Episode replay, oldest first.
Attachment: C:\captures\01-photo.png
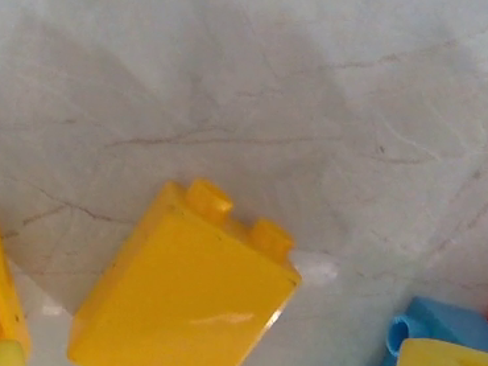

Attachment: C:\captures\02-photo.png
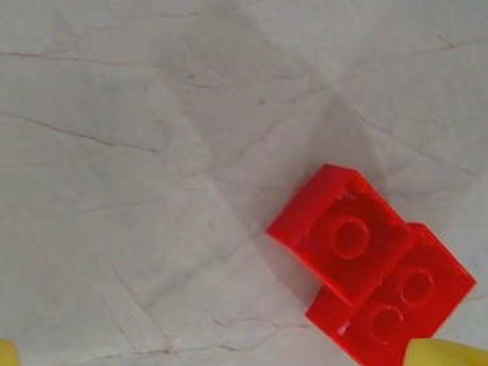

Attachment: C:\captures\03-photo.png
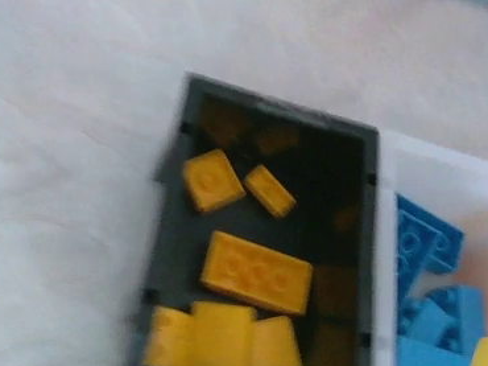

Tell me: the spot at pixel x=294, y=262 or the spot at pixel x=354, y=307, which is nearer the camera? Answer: spot at pixel x=354, y=307
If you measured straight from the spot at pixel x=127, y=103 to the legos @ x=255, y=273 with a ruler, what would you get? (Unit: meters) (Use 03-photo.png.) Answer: 0.144
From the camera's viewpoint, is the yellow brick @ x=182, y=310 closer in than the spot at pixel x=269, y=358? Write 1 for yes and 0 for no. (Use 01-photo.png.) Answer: 1
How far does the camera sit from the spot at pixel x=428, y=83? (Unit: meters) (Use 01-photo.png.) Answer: 0.113
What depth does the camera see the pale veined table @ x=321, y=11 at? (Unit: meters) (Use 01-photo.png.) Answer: 0.104
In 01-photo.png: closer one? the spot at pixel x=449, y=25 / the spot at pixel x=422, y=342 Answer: spot at pixel x=422, y=342
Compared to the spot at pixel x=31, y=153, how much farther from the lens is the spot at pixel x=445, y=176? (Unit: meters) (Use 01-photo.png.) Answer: 0.021
